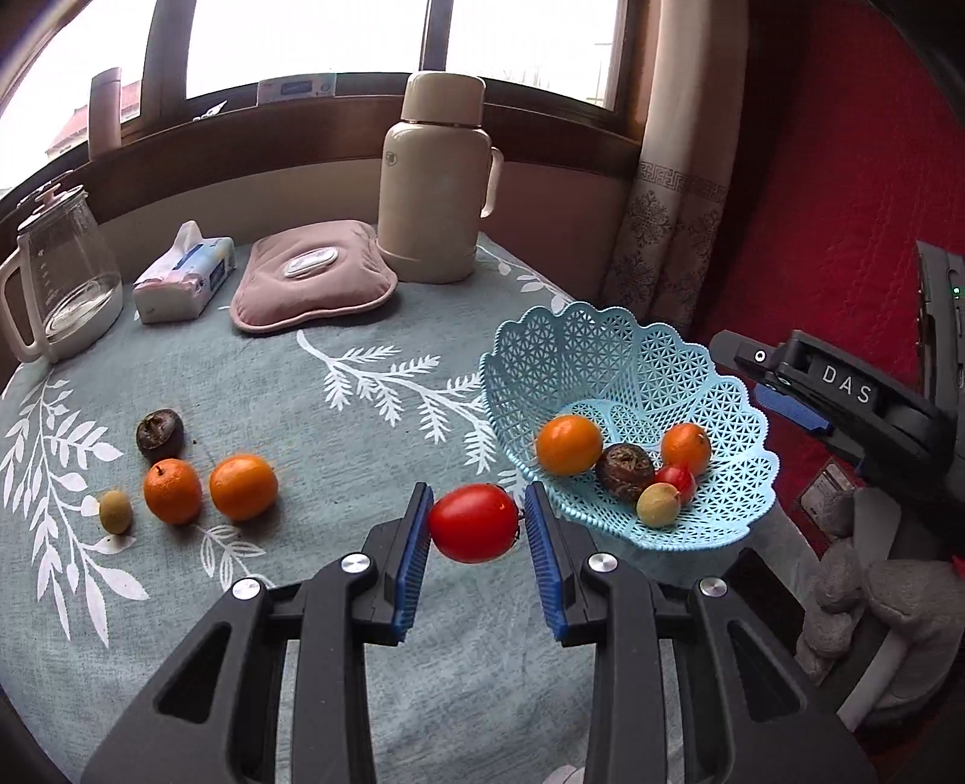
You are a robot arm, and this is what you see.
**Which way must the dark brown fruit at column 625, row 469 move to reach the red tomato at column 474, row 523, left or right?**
Left.

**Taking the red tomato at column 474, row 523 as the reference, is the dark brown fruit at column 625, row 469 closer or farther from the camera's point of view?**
Farther.

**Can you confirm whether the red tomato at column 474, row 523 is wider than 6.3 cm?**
No.

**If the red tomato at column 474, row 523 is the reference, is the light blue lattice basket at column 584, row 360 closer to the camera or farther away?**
Farther.

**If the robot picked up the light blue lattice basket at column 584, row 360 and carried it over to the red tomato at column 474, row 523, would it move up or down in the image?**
Down.

